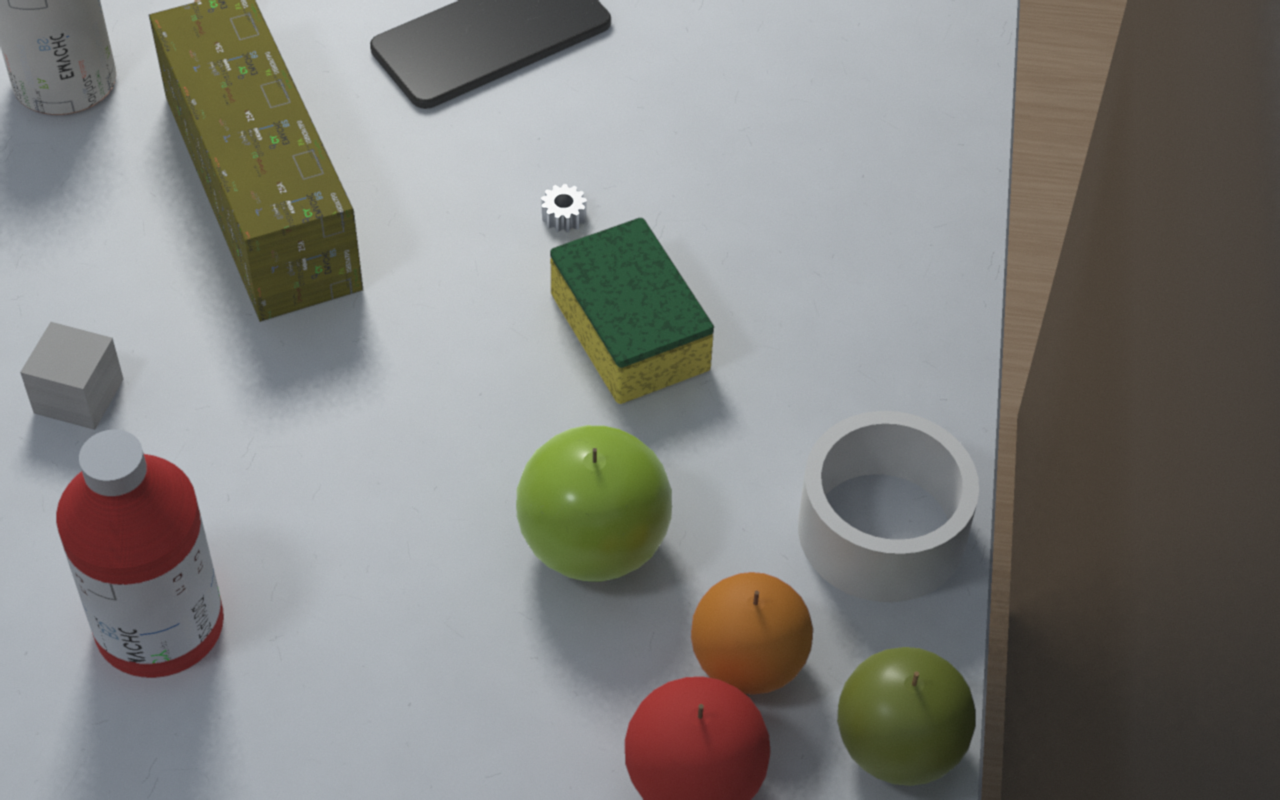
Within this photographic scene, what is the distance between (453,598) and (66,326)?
10.80 inches

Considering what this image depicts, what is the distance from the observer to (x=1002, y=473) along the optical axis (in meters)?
2.105

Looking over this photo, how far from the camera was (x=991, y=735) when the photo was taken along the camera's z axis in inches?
76.17

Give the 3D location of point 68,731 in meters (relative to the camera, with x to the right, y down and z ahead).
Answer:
(-0.294, 0.170, 1.137)

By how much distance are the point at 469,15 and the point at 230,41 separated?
0.589ft

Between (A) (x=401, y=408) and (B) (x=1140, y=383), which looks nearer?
(A) (x=401, y=408)

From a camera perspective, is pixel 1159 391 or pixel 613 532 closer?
pixel 613 532

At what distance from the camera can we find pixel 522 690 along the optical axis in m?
1.157

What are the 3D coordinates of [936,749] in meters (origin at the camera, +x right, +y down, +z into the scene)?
(0.146, 0.172, 1.086)

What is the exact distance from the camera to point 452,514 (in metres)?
1.223

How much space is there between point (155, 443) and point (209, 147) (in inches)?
6.98

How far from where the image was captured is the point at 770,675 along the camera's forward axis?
3.685 feet

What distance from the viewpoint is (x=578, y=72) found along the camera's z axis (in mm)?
1434

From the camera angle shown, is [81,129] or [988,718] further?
[988,718]

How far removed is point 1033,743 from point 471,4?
0.728 m

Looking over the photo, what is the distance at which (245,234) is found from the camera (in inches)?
49.09

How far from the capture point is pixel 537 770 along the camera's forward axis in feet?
3.704
